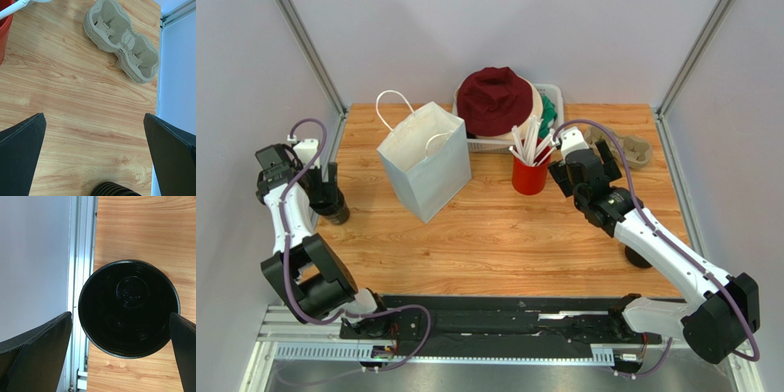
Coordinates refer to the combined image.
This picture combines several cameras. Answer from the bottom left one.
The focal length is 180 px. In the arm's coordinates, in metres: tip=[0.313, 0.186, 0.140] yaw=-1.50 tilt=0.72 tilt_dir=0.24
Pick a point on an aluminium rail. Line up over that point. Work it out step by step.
Aluminium rail: pixel (81, 245)
Going straight down, the gripper lands at: (133, 293)
Gap right in the picture ≈ -0.098 m
Gap up in the picture ≈ 0.079 m
Picture right, in the arm's axes = (cos(yaw), sin(yaw)) = (cos(-1.50), sin(-1.50)) = (0.071, -0.997)
Picture up, in the arm's axes = (-sin(yaw), cos(yaw)) = (0.997, 0.071)
Move = gap right × picture right + gap up × picture up = -0.098 × (0.071, -0.997) + 0.079 × (0.997, 0.071) = (0.072, 0.103) m
Goal = tip + move = (0.313, 0.186) + (0.072, 0.103) = (0.385, 0.289) m
Distance to move = √(0.072² + 0.103²) = 0.126 m
Already lined up (within 0.02 m)? 0.126 ≥ 0.02, so no
